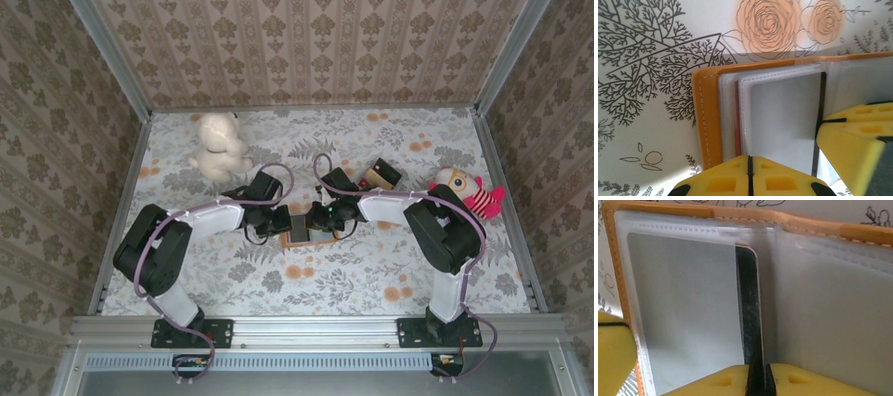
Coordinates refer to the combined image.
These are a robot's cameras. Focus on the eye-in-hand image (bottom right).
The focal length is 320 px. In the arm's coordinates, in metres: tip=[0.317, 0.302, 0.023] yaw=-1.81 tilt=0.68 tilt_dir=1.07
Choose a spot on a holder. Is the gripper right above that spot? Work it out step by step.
Holder: pixel (885, 237)
Where the gripper would land: (760, 378)
Gap right in the image ~ 0.030 m
Gap up in the image ~ 0.045 m
Image right, in the arm's axes = (cos(yaw), sin(yaw)) = (cos(-1.81), sin(-1.81)) = (-0.237, -0.972)
Image up, in the arm's axes = (-sin(yaw), cos(yaw)) = (0.972, -0.237)
Move = gap right * image right + gap up * image up = 0.030 * (-0.237, -0.972) + 0.045 * (0.972, -0.237) = (0.037, -0.040) m
Goal = tip + move = (0.317, 0.302) + (0.037, -0.040) = (0.354, 0.262) m
Length of the move = sqrt(0.037**2 + (-0.040)**2) = 0.054 m
Lined up (within 0.02 m)? 0.054 >= 0.02, so no
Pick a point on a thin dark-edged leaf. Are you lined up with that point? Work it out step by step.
Thin dark-edged leaf: pixel (747, 307)
Where the gripper would land: (760, 378)
Gap right in the image ~ -0.004 m
Gap up in the image ~ 0.023 m
Image right, in the arm's axes = (cos(yaw), sin(yaw)) = (cos(-1.81), sin(-1.81)) = (-0.237, -0.972)
Image up, in the arm's axes = (-sin(yaw), cos(yaw)) = (0.972, -0.237)
Move = gap right * image right + gap up * image up = -0.004 * (-0.237, -0.972) + 0.023 * (0.972, -0.237) = (0.023, -0.002) m
Goal = tip + move = (0.317, 0.302) + (0.023, -0.002) = (0.340, 0.300) m
Length of the move = sqrt(0.023**2 + (-0.002)**2) = 0.023 m
Lined up (within 0.02 m)? 0.023 >= 0.02, so no
